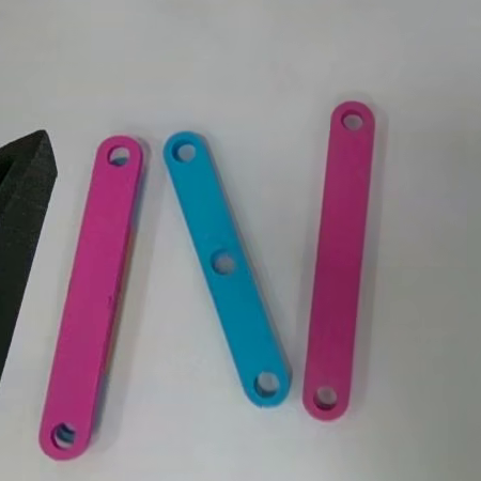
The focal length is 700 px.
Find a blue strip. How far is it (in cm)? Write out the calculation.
Location: (254, 347)
Edges: (176, 135), (275, 404)
Size in the image = √((275 − 176)² + (404 − 135)²) = 287 px
Physical size ≈ 11.6 cm
Distance = focal length × physical size ÷ size in the image = 700 × 11.6 ÷ 287 = 28.3 cm
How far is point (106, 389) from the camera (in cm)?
27.4
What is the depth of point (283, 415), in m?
0.264
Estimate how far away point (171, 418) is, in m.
0.268
